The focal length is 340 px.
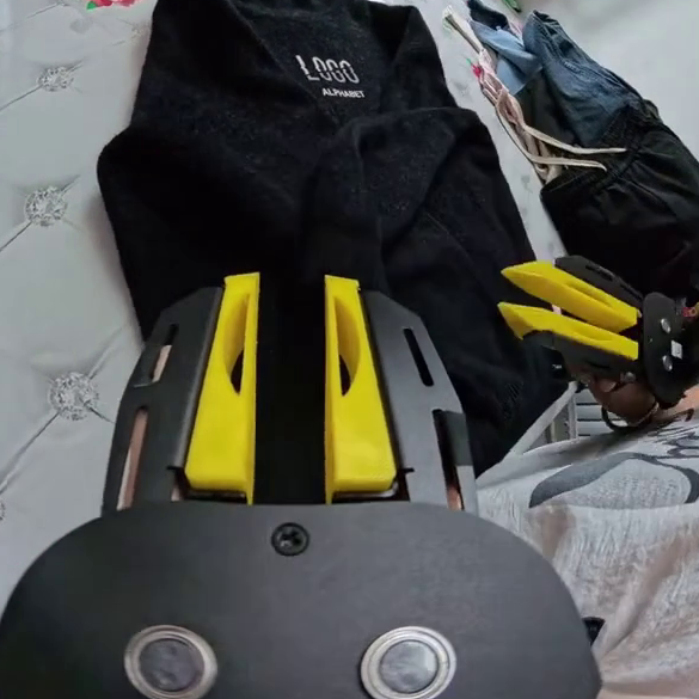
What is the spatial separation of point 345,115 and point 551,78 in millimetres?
604

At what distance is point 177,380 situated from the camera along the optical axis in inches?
3.01

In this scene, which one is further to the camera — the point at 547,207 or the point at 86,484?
the point at 547,207

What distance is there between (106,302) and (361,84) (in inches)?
14.10

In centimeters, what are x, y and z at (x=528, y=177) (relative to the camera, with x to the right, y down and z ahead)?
(36.2, -31.0, 54.9)

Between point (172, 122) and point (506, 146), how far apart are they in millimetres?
589

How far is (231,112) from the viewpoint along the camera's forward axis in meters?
0.205

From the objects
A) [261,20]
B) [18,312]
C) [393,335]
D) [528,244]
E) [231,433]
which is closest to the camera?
[231,433]

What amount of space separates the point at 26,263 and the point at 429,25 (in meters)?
0.781

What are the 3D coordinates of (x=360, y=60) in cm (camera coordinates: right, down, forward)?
(2.7, -35.4, 31.7)

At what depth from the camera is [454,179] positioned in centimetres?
37.6

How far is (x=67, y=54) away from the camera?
14.2 cm

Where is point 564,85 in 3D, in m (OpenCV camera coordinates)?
(0.501, -0.527, 0.499)

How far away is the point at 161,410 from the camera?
7.0 cm

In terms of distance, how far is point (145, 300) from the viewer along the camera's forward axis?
0.188m

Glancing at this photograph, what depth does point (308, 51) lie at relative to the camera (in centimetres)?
27.2

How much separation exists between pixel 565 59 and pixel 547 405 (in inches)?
29.60

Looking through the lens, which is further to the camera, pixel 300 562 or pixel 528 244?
pixel 528 244

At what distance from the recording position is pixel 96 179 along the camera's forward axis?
6.81 inches

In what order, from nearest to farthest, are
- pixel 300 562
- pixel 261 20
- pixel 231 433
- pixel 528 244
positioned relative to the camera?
pixel 300 562
pixel 231 433
pixel 261 20
pixel 528 244

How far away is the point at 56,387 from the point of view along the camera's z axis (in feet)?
0.531

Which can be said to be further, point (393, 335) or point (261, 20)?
point (261, 20)

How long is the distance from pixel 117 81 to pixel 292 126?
16.3 centimetres
